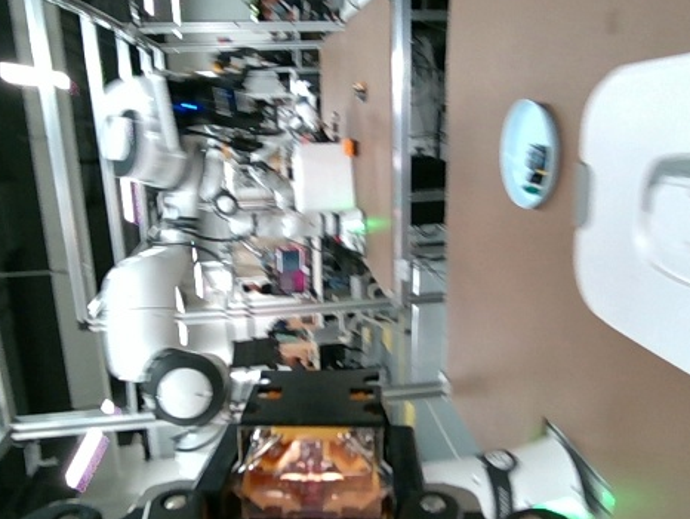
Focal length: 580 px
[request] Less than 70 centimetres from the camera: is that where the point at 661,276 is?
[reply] yes
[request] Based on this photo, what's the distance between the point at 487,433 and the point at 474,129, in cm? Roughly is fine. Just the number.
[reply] 68
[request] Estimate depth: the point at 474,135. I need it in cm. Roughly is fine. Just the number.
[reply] 125
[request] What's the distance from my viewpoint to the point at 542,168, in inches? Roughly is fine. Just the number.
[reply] 36
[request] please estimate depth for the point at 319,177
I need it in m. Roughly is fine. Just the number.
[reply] 2.81
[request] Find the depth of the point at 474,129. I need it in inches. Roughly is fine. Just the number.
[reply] 49
